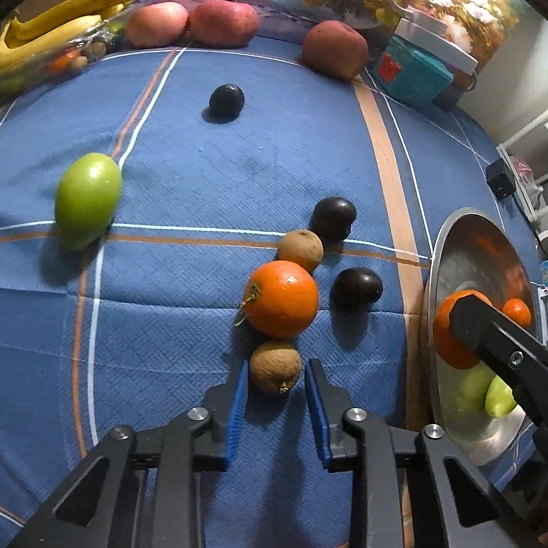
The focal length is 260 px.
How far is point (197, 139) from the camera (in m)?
0.147
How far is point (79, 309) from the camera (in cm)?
10.9
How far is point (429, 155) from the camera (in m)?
0.218
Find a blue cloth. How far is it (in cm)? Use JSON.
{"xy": [194, 177], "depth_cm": 14.1}
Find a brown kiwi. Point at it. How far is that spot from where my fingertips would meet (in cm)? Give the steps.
Where the fingertips would meet: pixel (273, 364), depth ≈ 13.1 cm
Brown kiwi: pixel (275, 366), depth ≈ 11.1 cm
Forward = object depth - fingertip depth = 11.1 - 13.1 = -2.0 cm
Right of the fingertips ≈ 0.1 cm
Down from the fingertips ≈ -0.4 cm
Total distance = sqrt(forward^2 + right^2 + down^2) = sqrt((-2.0)^2 + 0.1^2 + (-0.4)^2) = 2.0 cm
